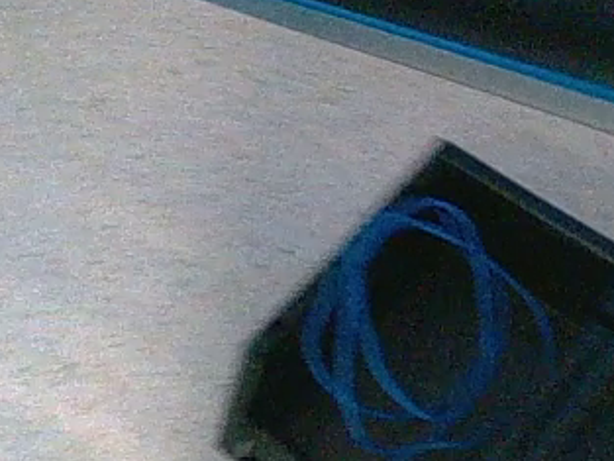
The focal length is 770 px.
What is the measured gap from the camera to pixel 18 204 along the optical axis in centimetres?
51.0

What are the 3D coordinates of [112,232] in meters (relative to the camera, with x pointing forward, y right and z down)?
(0.485, -0.117, 0.002)

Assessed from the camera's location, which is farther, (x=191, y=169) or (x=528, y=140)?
(x=191, y=169)

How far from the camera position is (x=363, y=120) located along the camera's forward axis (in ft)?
1.62

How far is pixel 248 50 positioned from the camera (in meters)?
0.54

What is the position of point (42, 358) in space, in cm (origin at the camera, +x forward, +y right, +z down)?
(44.9, -14.9, 7.3)

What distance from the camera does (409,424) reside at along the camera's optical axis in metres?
0.38

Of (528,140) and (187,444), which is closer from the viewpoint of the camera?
(187,444)

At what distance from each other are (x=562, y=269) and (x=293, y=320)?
0.13m

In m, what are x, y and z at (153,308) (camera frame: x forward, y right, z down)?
(0.452, -0.087, 0.046)

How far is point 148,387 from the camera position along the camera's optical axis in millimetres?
427

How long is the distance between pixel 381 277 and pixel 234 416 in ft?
0.31

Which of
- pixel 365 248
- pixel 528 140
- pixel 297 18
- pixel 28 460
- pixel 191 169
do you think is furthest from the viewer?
pixel 297 18

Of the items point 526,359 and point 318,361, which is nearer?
point 318,361

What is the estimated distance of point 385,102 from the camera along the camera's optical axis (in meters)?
0.50

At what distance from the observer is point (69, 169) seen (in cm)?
51.8

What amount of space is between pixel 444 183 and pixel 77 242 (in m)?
0.24

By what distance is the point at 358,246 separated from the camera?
351 millimetres

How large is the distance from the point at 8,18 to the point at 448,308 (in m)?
0.40

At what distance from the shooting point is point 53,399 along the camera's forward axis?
1.424 ft

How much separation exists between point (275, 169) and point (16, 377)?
0.19 meters

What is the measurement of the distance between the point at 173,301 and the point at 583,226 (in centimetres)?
23.5

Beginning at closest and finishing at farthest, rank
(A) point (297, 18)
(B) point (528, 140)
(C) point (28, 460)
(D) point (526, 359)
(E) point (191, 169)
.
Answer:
(D) point (526, 359), (C) point (28, 460), (B) point (528, 140), (E) point (191, 169), (A) point (297, 18)
